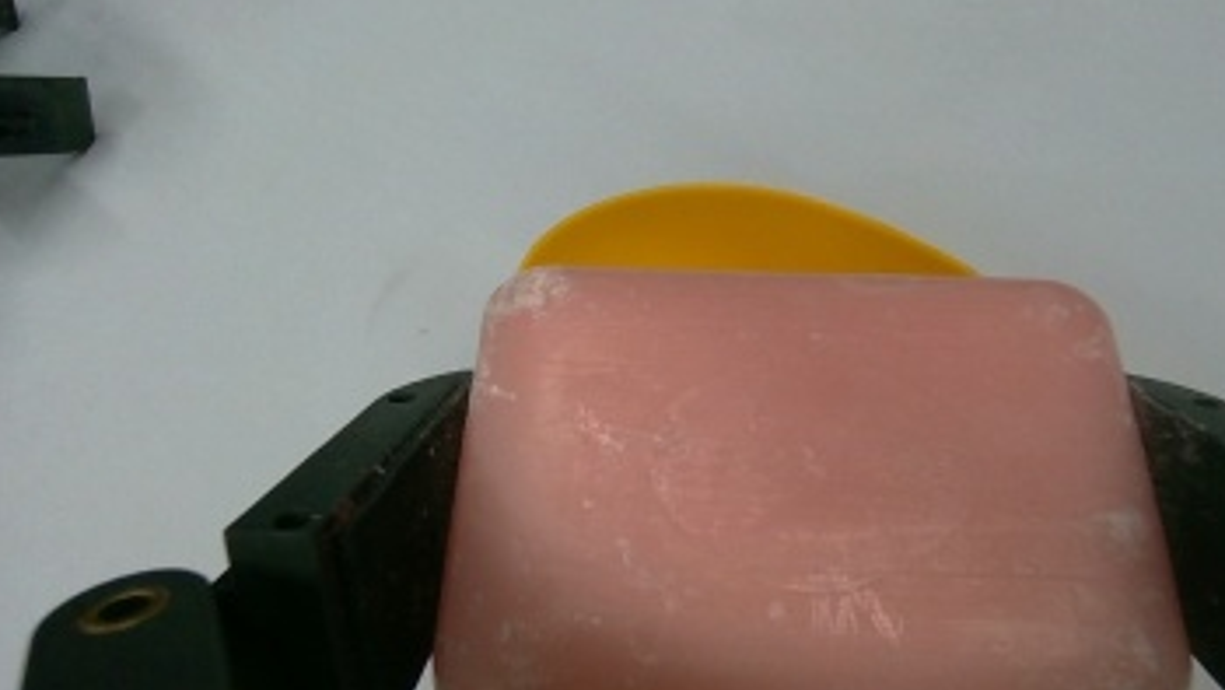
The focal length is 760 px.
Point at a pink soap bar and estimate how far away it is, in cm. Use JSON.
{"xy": [806, 537], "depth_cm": 7.6}
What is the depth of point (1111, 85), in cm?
20.5
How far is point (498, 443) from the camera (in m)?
0.081
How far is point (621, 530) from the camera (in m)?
0.076
